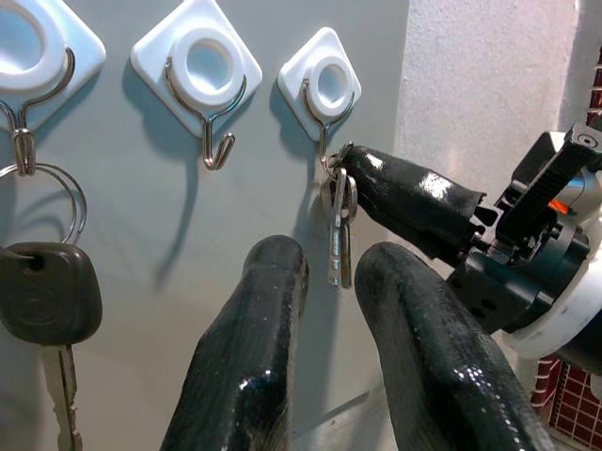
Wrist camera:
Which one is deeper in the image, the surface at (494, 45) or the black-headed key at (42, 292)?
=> The surface at (494, 45) is the farther one.
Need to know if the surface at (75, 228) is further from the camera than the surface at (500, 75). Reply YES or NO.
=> NO
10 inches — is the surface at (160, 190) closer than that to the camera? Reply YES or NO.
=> YES
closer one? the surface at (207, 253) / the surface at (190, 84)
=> Pretty sure it's the surface at (190, 84).
